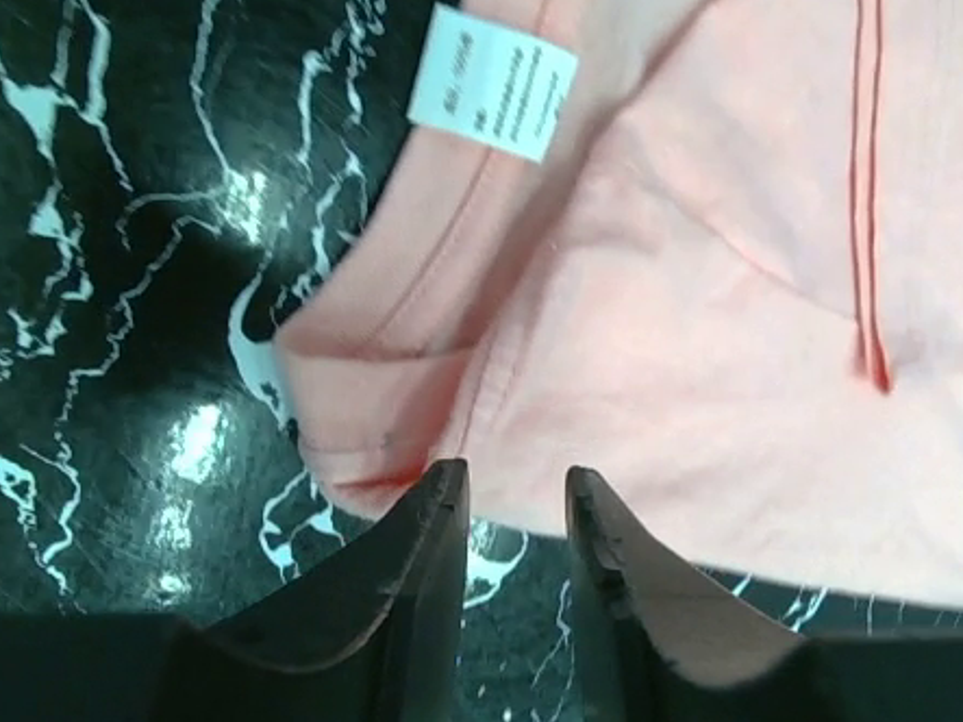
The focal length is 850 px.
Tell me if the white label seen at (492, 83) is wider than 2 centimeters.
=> Yes.
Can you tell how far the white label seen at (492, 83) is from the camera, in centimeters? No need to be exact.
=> About 19 centimeters.
